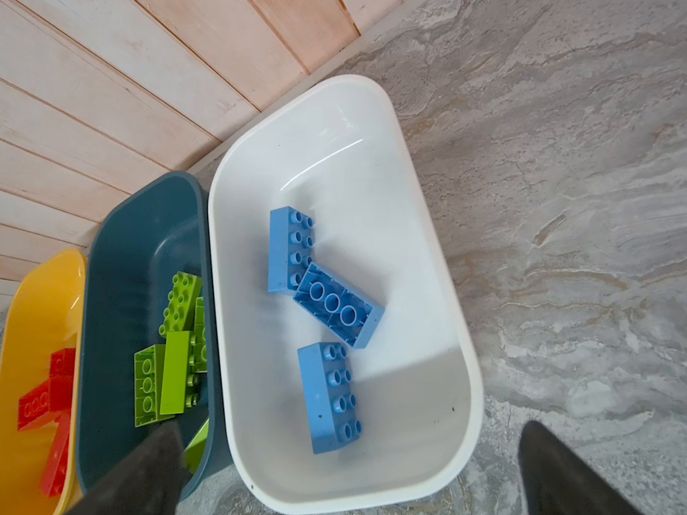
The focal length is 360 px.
Work out how far pixel column 500, row 409 is from the camera's viewpoint. (Unit: centimetres)

roughly 22.1 cm

I'd like the distance from the camera to pixel column 422, row 167. (Unit: centimetres)

roughly 27.7 cm

How far do you reckon pixel column 247, row 228 is from pixel column 422, row 167? (Unit: centimetres)

roughly 15.4 cm

Compare the depth of pixel column 399, row 510 and pixel column 247, row 228. Which is farther?

pixel column 247, row 228

How far is pixel column 500, row 409 to pixel column 399, row 510? (Unit: centimetres)

roughly 9.4 cm

So which is further, pixel column 273, row 225 or pixel column 5, row 382?

pixel column 5, row 382

